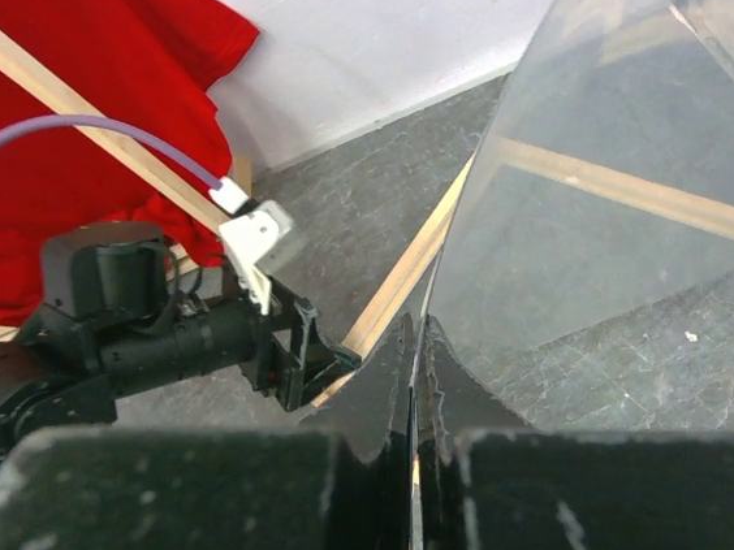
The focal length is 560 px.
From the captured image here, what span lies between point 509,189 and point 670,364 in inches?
9.13

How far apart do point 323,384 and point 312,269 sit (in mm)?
186

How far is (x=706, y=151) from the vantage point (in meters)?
0.49

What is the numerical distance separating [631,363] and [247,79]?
0.51 m

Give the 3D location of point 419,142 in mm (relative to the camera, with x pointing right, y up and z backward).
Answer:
(64, 157, -661)

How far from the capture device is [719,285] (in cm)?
44.0

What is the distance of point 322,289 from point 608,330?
0.30m

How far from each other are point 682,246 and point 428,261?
0.780 ft

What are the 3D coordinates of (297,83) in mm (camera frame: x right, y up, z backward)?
(-80, 225, -667)

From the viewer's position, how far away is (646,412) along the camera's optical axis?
16.59 inches

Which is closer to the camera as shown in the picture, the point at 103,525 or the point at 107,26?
the point at 103,525

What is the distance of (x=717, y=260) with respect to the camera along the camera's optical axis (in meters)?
0.45

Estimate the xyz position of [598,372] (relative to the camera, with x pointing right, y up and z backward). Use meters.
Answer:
(0.192, -0.081, -0.452)

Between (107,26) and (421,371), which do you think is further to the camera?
(107,26)

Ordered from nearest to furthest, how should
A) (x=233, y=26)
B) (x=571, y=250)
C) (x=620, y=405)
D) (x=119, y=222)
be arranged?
(x=119, y=222) < (x=620, y=405) < (x=571, y=250) < (x=233, y=26)

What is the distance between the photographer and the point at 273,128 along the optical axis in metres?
0.71

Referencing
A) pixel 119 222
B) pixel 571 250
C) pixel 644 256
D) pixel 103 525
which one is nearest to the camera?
pixel 103 525

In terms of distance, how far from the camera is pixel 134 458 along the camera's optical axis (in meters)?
0.03

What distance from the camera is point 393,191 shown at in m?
0.64

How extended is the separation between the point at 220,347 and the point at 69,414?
0.10 metres

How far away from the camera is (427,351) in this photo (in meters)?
0.11

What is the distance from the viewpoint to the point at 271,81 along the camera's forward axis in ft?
2.16

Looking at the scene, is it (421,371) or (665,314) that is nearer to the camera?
(421,371)
